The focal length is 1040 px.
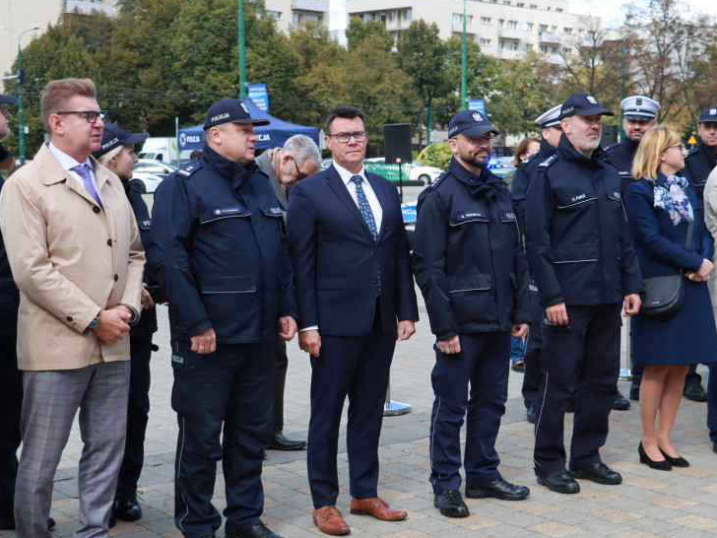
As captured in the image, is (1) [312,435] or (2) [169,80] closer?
(1) [312,435]

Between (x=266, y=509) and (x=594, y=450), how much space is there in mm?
2096

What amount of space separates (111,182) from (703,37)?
48676 mm

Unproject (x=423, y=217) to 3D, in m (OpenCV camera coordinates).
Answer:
(0.37, -0.29, 5.90)

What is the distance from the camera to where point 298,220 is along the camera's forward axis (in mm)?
5611

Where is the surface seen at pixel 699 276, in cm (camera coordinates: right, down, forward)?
(221, 5, 663)

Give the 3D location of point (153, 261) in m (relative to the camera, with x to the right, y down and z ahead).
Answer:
(-1.00, -0.04, 5.12)

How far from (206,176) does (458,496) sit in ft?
7.51

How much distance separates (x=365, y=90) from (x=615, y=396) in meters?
66.2

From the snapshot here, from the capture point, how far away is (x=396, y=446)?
7443 millimetres

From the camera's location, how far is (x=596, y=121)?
6.27 m

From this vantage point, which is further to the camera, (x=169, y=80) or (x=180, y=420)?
(x=169, y=80)

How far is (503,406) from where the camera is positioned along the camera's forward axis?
610cm

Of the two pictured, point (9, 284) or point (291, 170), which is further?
point (291, 170)

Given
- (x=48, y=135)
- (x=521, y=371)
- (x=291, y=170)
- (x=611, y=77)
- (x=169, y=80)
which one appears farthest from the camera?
(x=169, y=80)

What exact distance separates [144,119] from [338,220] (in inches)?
2650

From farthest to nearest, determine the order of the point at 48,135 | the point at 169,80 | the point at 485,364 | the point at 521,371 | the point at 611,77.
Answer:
the point at 169,80 > the point at 611,77 > the point at 521,371 > the point at 485,364 > the point at 48,135

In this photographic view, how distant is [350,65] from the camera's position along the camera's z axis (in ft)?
239

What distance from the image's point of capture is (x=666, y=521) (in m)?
5.60

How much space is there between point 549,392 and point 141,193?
278 cm

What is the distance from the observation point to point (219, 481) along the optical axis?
21.6 feet

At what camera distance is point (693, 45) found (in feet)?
159

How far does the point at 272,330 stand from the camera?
5.35 metres
